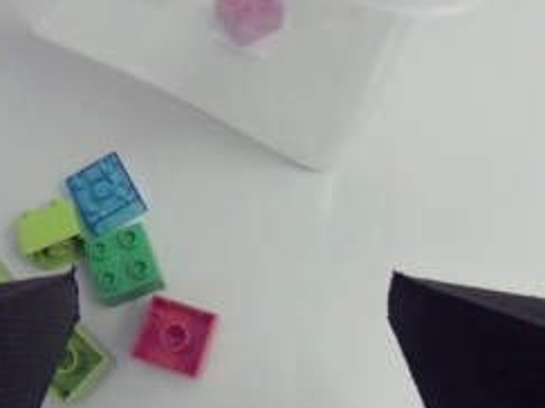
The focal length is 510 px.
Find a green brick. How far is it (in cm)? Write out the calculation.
Pixel: (122, 267)
Opposite edges: (111, 233), (133, 297)
Size in the image = √((133 - 111)² + (297 - 233)²) = 68 px
Physical size ≈ 3.3 cm
Depth = focal length · physical size / size in the image = 510 · 3.3 / 68 = 24.8 cm
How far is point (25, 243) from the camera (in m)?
0.231
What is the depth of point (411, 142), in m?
0.283
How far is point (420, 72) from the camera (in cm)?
30.5
